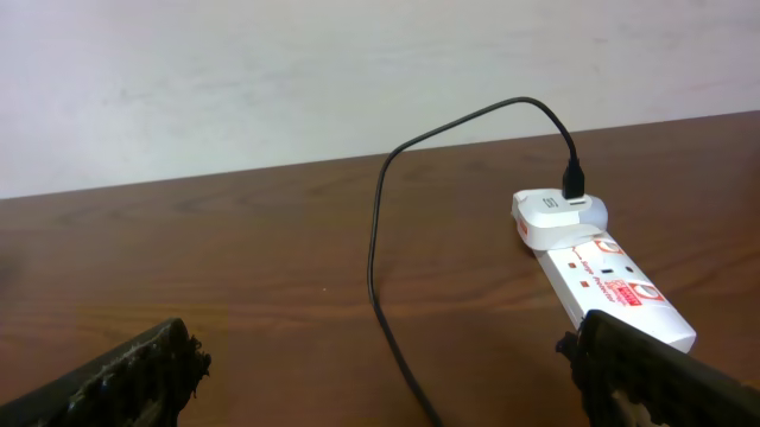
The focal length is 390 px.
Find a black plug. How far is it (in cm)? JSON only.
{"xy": [574, 179], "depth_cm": 33.2}
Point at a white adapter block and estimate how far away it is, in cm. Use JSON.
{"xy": [597, 279], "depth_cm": 29.6}
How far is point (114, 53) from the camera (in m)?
0.56
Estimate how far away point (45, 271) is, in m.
0.48
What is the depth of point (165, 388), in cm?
7.8
